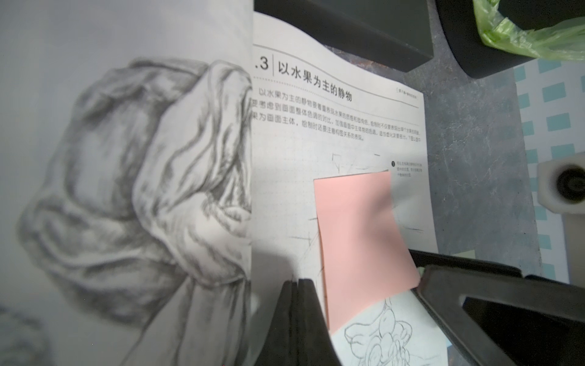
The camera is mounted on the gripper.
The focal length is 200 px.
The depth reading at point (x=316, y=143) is 11.5 cm.
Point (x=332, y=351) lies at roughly 6.1 cm from the camera.
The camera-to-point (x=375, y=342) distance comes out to 13.0 cm.
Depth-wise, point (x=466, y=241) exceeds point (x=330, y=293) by 12.4 cm.
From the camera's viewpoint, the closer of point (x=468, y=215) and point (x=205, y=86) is point (x=205, y=86).
